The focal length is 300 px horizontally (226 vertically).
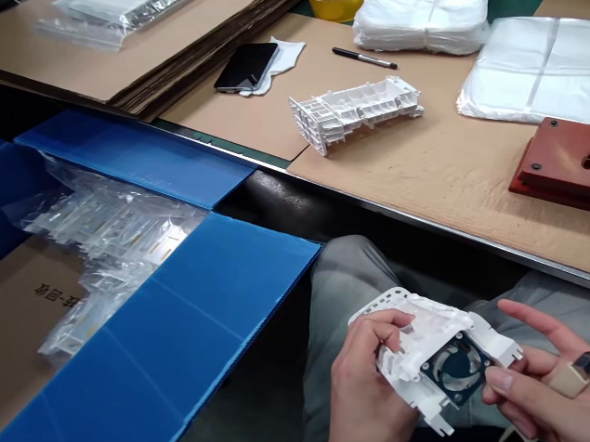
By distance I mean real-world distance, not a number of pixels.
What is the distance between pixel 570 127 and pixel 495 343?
32.9 centimetres

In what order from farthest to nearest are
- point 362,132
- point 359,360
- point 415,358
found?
point 362,132
point 359,360
point 415,358

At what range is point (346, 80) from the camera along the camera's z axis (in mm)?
487

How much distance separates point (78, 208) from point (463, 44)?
0.82 m

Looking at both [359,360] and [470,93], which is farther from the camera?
[470,93]

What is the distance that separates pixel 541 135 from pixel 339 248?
1.352 feet

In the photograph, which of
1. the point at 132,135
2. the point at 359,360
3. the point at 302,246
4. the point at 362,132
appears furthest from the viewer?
the point at 132,135

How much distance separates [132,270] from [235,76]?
47.0 centimetres

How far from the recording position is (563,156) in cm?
25.1

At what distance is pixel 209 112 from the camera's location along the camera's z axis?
1.824 feet

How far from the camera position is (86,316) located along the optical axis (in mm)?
638

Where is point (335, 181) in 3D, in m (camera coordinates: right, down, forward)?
(0.053, -0.070, 0.412)

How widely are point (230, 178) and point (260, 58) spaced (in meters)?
0.29

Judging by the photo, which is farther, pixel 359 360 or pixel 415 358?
pixel 359 360

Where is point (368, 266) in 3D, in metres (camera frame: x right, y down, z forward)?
(0.127, 0.109, 0.527)

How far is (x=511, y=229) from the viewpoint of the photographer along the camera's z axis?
0.29 metres

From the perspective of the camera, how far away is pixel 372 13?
452 millimetres

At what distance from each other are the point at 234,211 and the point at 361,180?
0.96 meters

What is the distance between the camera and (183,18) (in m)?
0.59

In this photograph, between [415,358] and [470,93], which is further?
[470,93]

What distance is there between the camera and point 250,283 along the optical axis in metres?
0.36

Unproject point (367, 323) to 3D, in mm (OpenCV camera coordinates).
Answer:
(55, 108, 236)

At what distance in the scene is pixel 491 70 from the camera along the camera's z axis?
0.38 meters
